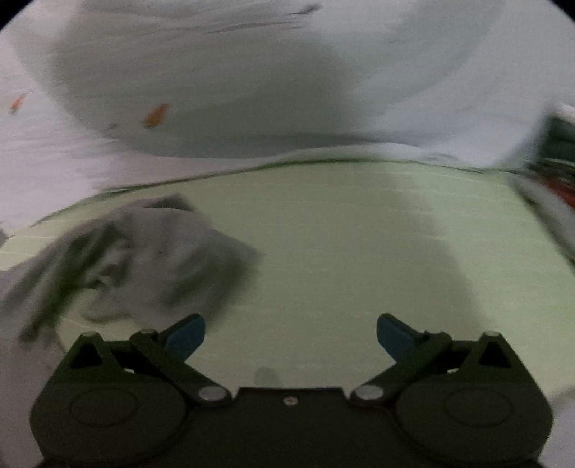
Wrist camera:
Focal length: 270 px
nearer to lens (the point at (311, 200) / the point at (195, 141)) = the point at (311, 200)
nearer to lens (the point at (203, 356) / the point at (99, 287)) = the point at (203, 356)
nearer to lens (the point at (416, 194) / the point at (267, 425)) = the point at (267, 425)
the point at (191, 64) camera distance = 29.7 centimeters
